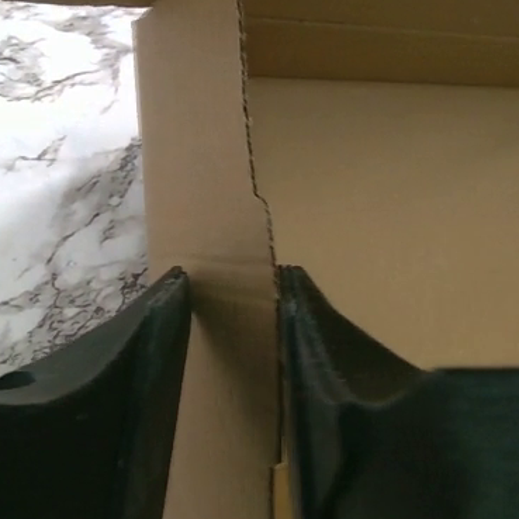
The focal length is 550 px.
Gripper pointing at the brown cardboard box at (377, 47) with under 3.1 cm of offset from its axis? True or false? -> false
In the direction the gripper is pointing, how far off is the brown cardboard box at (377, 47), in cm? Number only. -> 10.2
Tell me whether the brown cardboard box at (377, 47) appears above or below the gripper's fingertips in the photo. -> above
